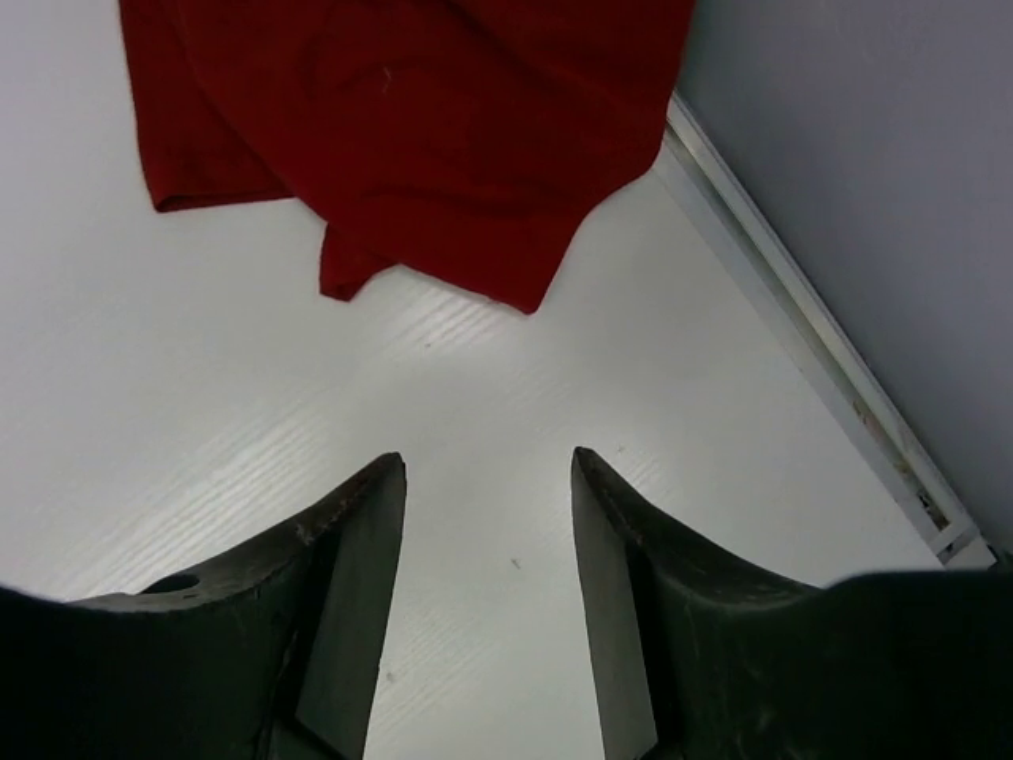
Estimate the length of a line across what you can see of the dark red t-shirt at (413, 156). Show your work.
Real size ≈ 25.4 cm
Edges: (140, 156), (656, 156)
Apparent size = 656 − 140 = 516 px
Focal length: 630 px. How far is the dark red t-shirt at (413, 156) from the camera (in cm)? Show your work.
Distance from the camera = focal length × real size / apparent size = 630 × 25.4 / 516 = 31.0 cm
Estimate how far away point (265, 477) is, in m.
0.323
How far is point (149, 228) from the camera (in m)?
0.312
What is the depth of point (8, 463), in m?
0.308
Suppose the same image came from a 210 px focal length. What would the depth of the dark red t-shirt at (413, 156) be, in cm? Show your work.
Distance from the camera = focal length × real size / apparent size = 210 × 25.4 / 516 = 10.3 cm
